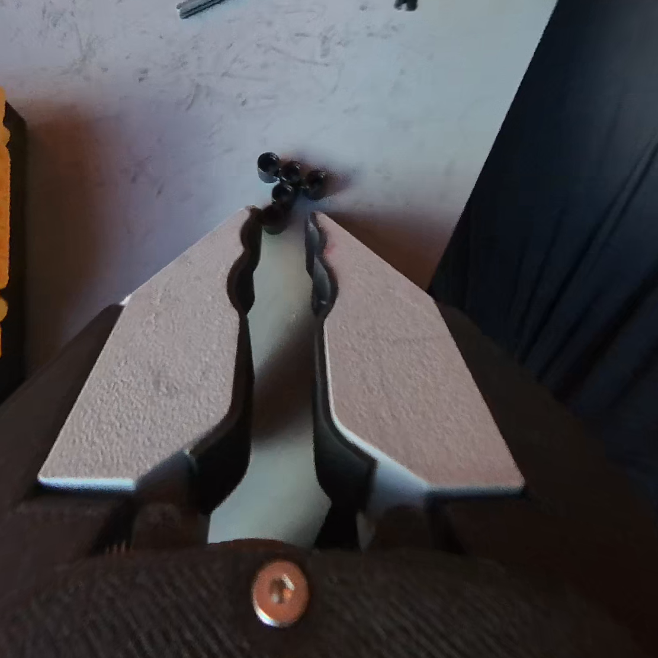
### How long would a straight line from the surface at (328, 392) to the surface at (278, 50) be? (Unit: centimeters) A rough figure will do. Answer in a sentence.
From the surface at (328, 392) to the surface at (278, 50) it is 14 cm.

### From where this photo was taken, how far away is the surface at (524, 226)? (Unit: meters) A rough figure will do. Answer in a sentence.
From the viewpoint of this photo, the surface at (524, 226) is 0.25 m away.

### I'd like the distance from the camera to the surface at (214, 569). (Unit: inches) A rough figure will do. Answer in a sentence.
Relative to the camera, the surface at (214, 569) sits at a depth of 2 in.

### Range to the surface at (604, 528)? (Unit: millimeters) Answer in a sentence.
The estimated depth of the surface at (604, 528) from the camera is 67 mm.

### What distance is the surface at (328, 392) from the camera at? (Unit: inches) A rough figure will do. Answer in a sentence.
Seen from the camera, the surface at (328, 392) lies at a depth of 3 in.

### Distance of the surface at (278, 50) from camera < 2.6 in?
no

